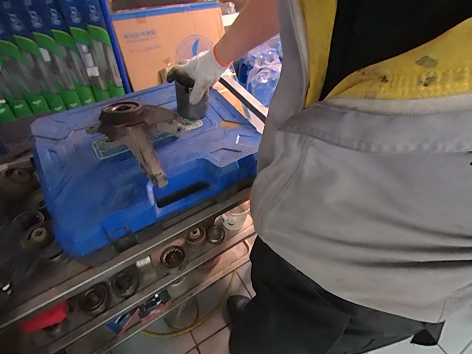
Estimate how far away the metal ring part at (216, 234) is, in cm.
95.4
